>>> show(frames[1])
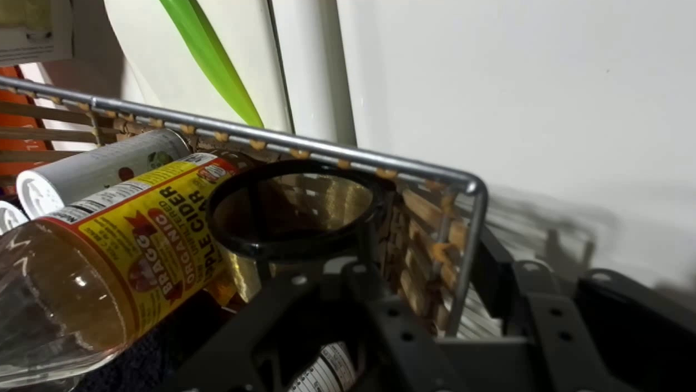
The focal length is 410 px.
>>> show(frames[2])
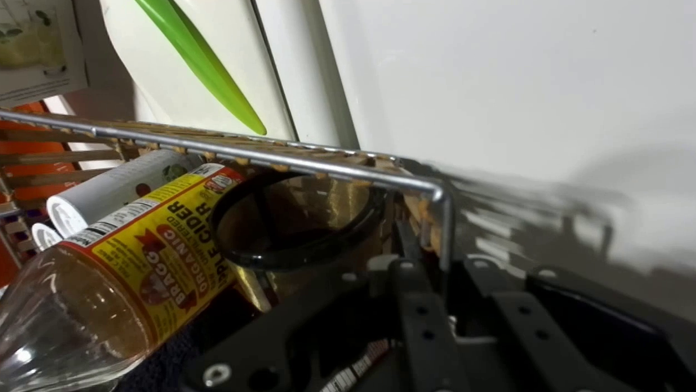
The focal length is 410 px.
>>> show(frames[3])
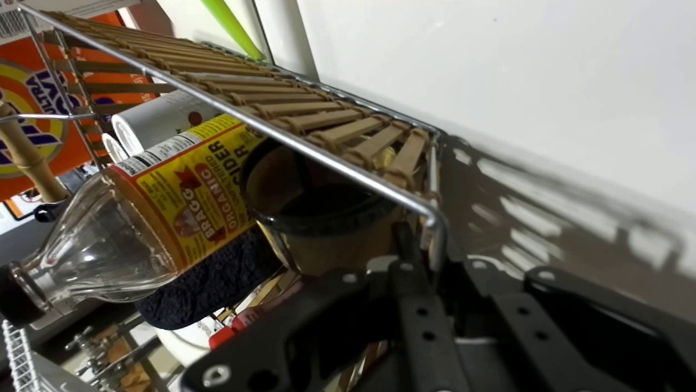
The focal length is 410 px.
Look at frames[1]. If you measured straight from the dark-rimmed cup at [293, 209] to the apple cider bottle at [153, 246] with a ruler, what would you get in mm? 80 millimetres
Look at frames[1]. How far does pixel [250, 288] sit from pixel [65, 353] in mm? 81 millimetres
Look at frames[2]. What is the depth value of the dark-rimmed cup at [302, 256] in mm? 179 millimetres
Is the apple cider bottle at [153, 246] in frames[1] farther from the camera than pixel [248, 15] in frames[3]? No
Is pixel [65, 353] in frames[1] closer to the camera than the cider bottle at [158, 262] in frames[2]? Yes
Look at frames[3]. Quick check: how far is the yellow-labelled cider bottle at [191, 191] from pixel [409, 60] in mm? 139 millimetres
